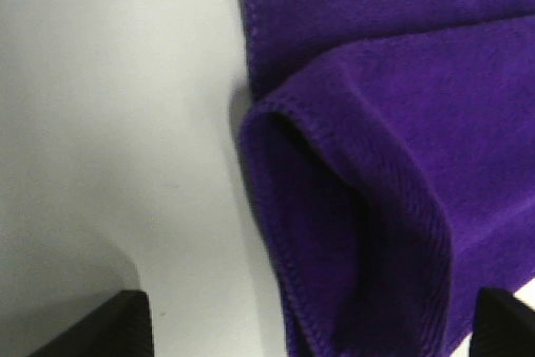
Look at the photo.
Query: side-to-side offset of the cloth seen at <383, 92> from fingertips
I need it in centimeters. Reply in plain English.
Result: For the fingers to line up with the cloth seen at <383, 92>, the hand should shift 2.0 cm right.
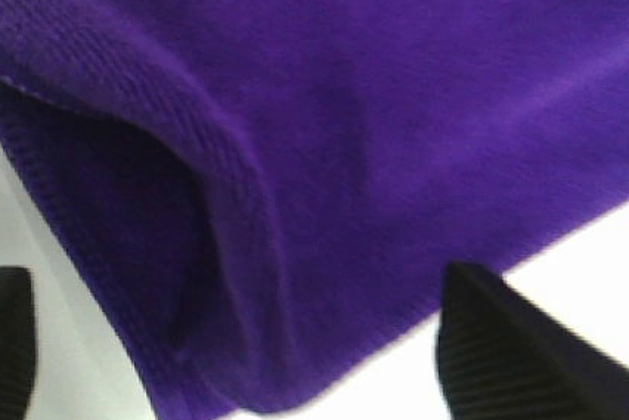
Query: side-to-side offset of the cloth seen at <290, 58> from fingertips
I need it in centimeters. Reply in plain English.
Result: For the fingers to line up with the cloth seen at <290, 58>, the hand should shift 1.2 cm right.
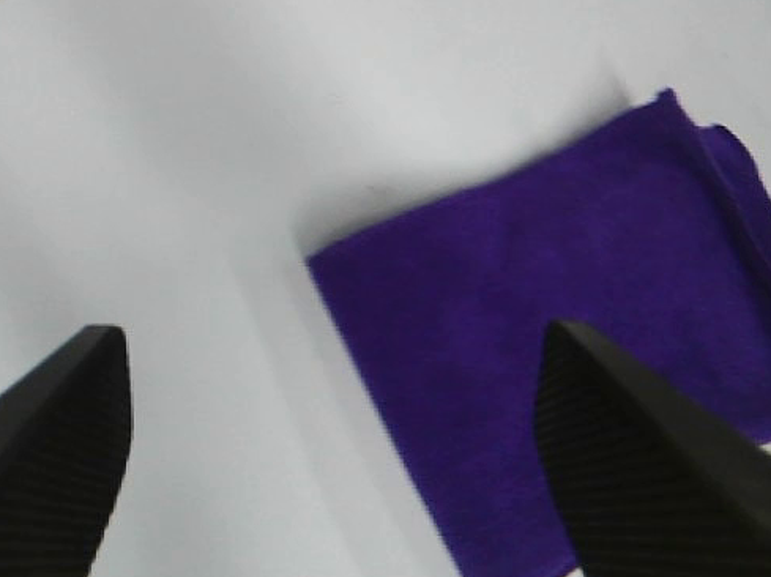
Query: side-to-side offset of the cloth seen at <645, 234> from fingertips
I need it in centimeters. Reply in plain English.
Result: For the fingers to line up with the cloth seen at <645, 234>, the hand should shift 13.0 cm right.
